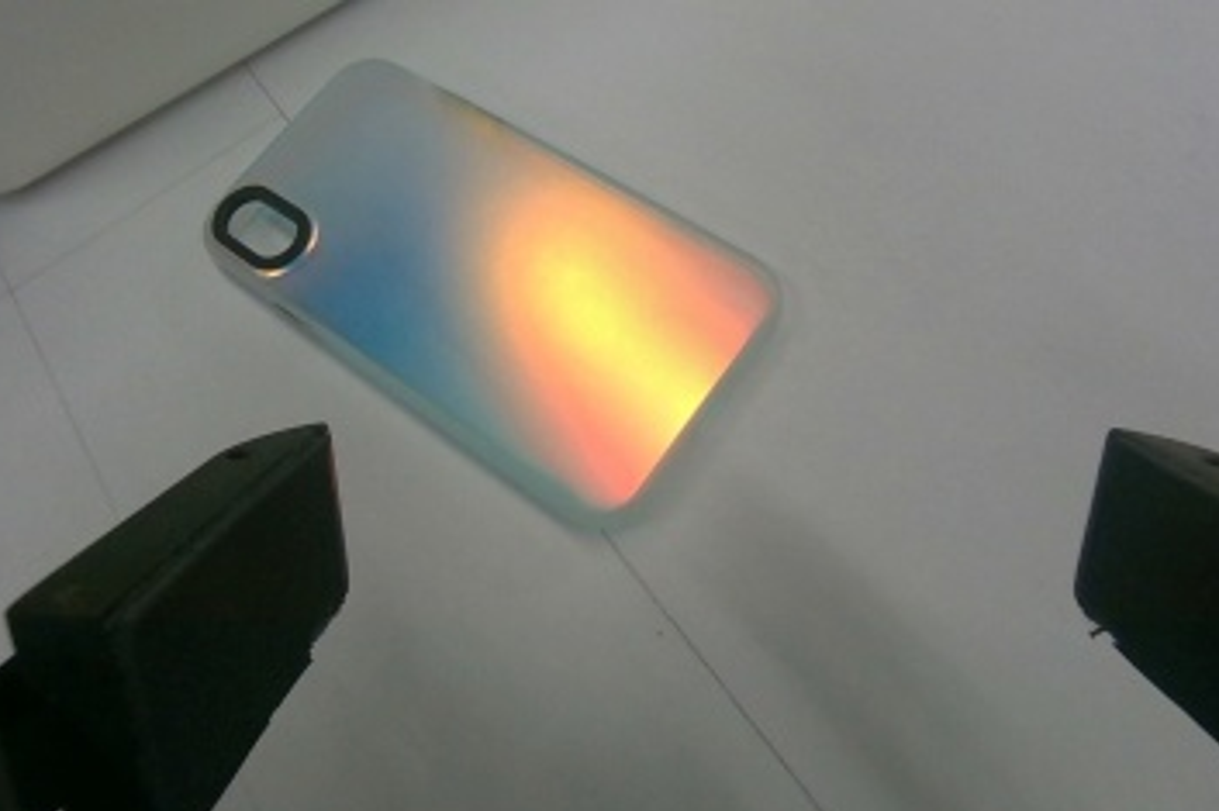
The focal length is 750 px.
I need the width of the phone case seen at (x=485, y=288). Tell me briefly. Around 0.073 m across.
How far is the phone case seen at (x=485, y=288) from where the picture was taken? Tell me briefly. Approximately 0.181 m.
